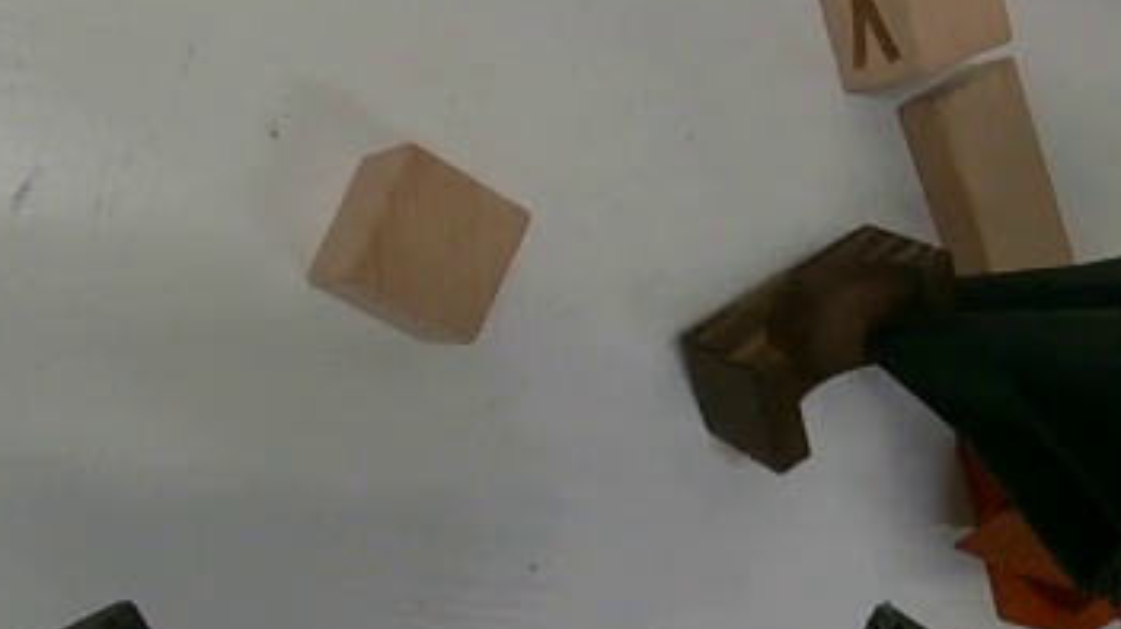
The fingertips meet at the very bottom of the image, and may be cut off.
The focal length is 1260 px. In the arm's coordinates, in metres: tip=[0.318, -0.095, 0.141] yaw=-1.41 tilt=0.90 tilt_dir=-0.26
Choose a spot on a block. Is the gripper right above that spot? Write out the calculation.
Block: at (423, 241)
Spot straight below the gripper: (238, 511)
Error right in the picture ≈ 0.029 m
Error up in the picture ≈ 0.054 m
Picture right, in the arm's axes = (cos(yaw), sin(yaw)) = (cos(-1.41), sin(-1.41)) = (0.160, -0.987)
Picture up, in the arm's axes = (-sin(yaw), cos(yaw)) = (0.987, 0.160)
Move = error right × picture right + error up × picture up = 0.029 × (0.160, -0.987) + 0.054 × (0.987, 0.160) = (0.058, -0.020) m
Goal = tip + move = (0.318, -0.095) + (0.058, -0.020) = (0.376, -0.115) m
Length of the move = √(0.058² + (-0.020)²) = 0.061 m
Lined up (within 0.02 m)? 0.061 ≥ 0.02, so no
